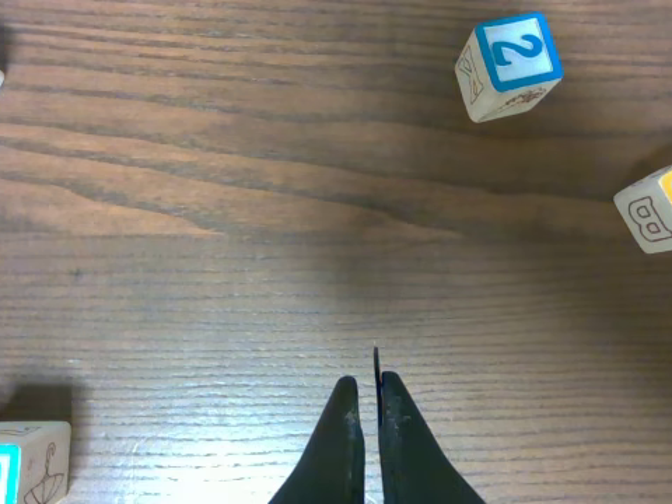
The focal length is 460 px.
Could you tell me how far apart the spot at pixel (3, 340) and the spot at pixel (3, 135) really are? 8.7 cm
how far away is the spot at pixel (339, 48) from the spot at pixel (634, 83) 13.9 cm
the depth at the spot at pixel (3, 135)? 19.9 cm
